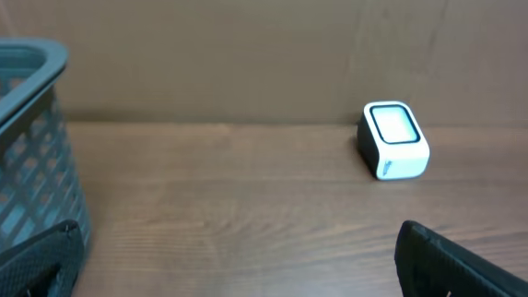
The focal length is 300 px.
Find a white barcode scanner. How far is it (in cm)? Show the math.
Position in the image: (393, 148)
Endpoints: (371, 103), (408, 177)
Span in pixels = sqrt((408 - 371)^2 + (177 - 103)^2) = 83 px
True span: about 14.4 cm
Distance = focal length * true span / span in pixels = 300 * 14.4 / 83 = 52.0 cm
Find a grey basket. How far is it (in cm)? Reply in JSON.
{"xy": [10, 191], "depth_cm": 24.3}
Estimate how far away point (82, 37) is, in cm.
55.9
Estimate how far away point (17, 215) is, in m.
0.251
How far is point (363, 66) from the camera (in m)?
0.566
